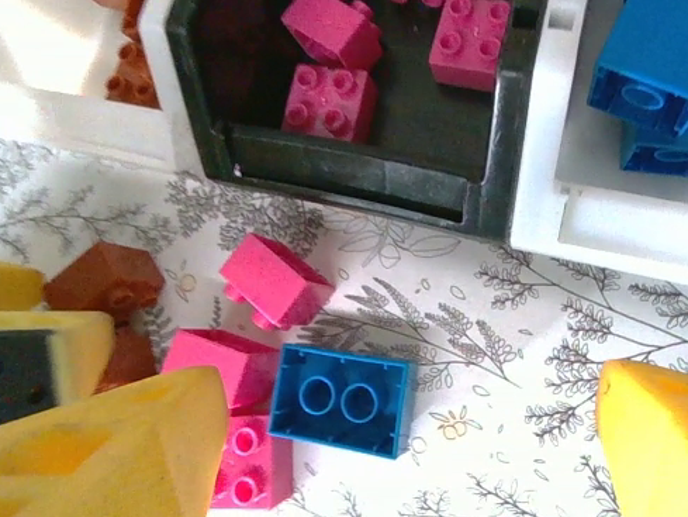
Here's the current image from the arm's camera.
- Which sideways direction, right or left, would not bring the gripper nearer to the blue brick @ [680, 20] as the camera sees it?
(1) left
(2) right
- (1)
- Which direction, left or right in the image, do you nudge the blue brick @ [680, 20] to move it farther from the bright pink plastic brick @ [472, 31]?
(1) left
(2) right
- (2)
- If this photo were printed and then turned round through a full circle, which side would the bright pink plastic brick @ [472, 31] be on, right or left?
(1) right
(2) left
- (1)
